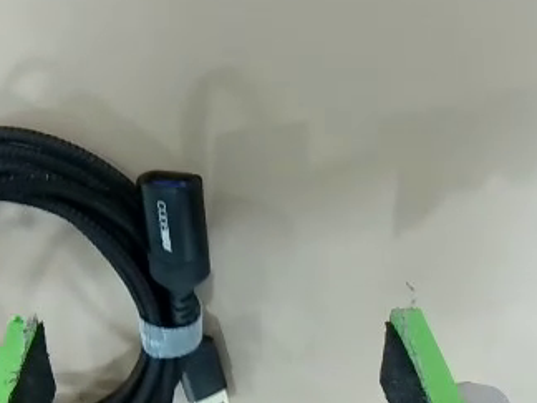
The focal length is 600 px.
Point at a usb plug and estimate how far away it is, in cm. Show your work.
Pixel: (206, 387)
Endpoints: (182, 387), (224, 376)
Size in the image = √((224 - 182)² + (387 - 376)²) = 43 px
Physical size ≈ 1.4 cm
Depth = focal length · physical size / size in the image = 600 · 1.4 / 43 = 19.5 cm
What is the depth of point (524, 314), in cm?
19.0
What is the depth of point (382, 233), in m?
0.181
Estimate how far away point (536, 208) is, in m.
0.177
